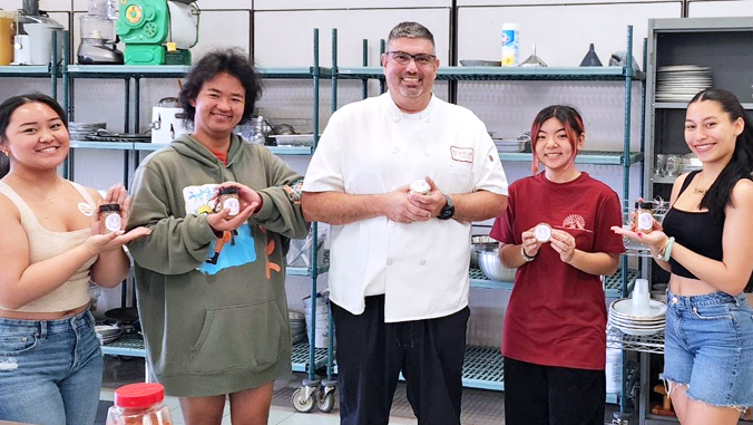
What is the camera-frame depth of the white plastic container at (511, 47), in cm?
433.6
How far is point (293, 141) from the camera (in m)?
4.60
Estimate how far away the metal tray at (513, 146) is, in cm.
433.2
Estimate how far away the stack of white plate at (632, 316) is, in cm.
346.1
